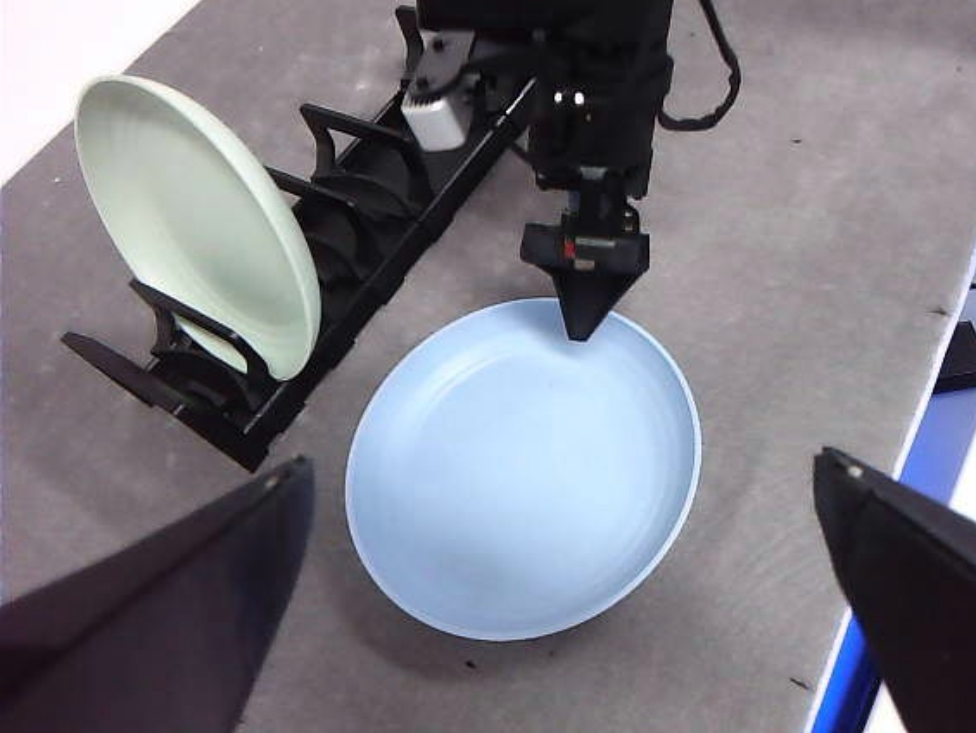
**Suppose the image is cut in two down the middle and only the right piece is saved. Is the part of the pale green plate near [190, 216] in the saved piece?**
no

**If you pull the pale green plate near [190, 216] toward the centre of the photo, on which side of it are you, left or right?**
right

